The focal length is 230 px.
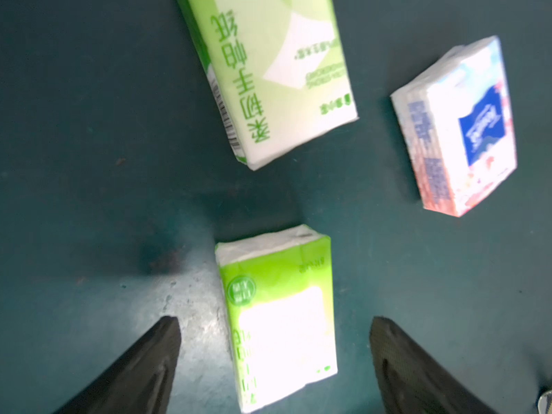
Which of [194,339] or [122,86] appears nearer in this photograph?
[122,86]

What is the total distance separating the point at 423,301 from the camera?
0.577 ft

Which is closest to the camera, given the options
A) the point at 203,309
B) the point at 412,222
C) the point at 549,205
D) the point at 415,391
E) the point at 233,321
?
the point at 415,391

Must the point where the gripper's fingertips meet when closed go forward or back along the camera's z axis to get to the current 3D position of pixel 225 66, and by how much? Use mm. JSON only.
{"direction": "back", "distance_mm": 20}

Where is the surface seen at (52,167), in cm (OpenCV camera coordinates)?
(-8.5, -1.4, 8.8)

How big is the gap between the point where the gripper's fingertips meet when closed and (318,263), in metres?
0.03

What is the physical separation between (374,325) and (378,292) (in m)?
0.07

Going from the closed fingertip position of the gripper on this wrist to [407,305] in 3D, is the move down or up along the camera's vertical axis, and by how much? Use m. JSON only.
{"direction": "down", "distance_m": 0.019}

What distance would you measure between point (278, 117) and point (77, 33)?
7.7 centimetres

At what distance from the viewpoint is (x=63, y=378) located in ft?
0.35

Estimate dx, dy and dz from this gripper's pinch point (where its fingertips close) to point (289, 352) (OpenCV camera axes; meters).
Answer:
(0.006, 0.015, 0.013)

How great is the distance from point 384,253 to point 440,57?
115mm

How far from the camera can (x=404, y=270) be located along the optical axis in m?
0.16

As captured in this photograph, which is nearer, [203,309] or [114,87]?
[114,87]

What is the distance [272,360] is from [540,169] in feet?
0.82

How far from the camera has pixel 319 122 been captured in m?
0.09

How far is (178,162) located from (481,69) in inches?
5.99

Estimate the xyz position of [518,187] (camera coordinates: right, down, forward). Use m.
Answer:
(0.193, -0.015, 0.183)

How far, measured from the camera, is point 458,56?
4.41 inches

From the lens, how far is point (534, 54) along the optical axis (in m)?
0.16

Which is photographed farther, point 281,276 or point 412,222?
point 412,222

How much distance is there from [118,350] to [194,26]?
13.5cm

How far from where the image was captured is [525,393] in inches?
10.67

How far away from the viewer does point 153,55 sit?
9.0 centimetres

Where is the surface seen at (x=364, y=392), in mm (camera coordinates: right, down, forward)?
(66, 130, 177)

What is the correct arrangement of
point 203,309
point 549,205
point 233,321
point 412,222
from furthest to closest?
point 549,205 > point 412,222 > point 203,309 > point 233,321

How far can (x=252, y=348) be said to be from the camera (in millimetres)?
103
